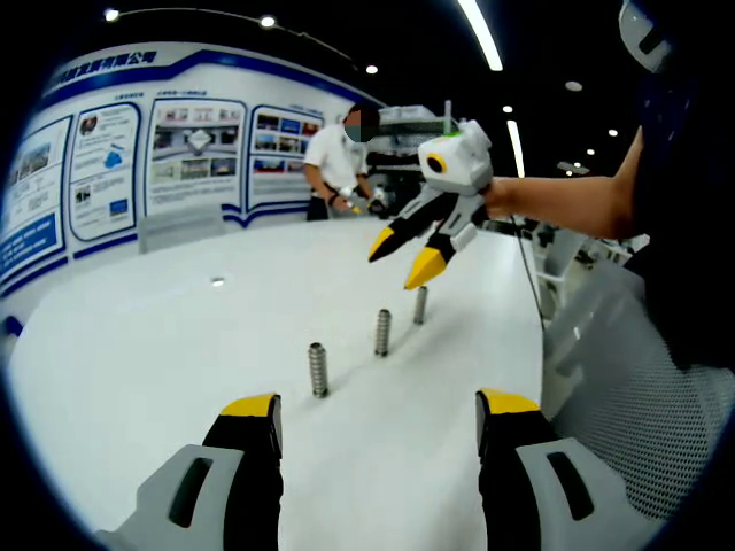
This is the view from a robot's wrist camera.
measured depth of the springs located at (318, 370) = 19.7 cm
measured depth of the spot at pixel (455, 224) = 24.0 cm
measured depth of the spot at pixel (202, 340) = 26.2 cm
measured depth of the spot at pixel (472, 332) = 33.7 cm
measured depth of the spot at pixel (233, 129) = 162.9 cm
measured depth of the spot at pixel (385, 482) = 13.2 cm
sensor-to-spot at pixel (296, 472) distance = 13.2 cm
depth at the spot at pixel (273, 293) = 42.0 cm
